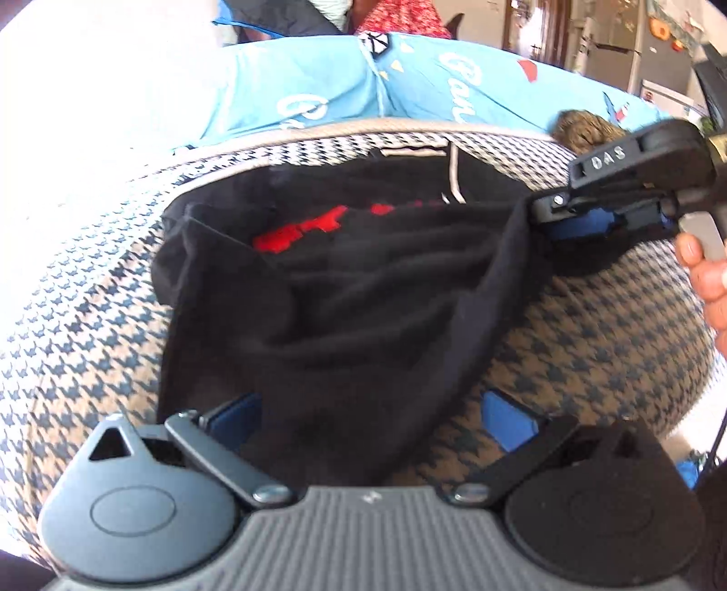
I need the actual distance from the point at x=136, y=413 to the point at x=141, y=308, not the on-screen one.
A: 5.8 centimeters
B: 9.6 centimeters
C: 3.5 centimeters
B: 9.6 centimeters

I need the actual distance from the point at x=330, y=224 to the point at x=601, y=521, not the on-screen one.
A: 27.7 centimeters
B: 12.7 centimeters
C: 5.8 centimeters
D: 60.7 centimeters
A: 27.7 centimeters

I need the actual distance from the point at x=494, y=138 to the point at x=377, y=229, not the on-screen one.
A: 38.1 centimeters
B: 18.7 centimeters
A: 38.1 centimeters

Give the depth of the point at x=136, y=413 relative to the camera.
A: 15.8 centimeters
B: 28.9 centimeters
A: 15.8 centimeters

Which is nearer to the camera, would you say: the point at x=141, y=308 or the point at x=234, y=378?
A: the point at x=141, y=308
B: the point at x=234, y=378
B: the point at x=234, y=378

